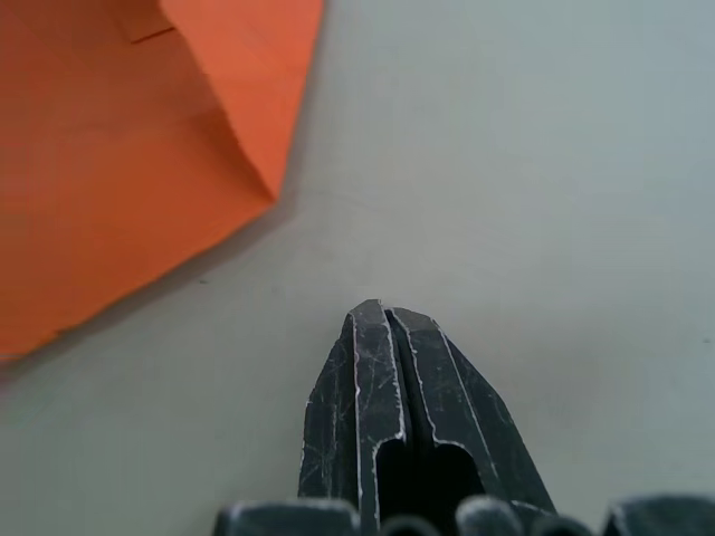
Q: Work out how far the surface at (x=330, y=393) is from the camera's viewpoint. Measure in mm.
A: I'd say 67 mm.
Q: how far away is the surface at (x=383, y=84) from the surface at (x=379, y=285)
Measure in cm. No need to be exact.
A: Straight line: 7 cm.
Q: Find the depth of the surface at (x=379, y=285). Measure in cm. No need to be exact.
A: It's about 11 cm away.
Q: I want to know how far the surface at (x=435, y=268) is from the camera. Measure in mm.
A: Approximately 115 mm.
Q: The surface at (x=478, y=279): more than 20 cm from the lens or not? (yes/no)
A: No
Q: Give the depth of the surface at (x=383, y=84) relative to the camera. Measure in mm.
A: It's roughly 136 mm from the lens.
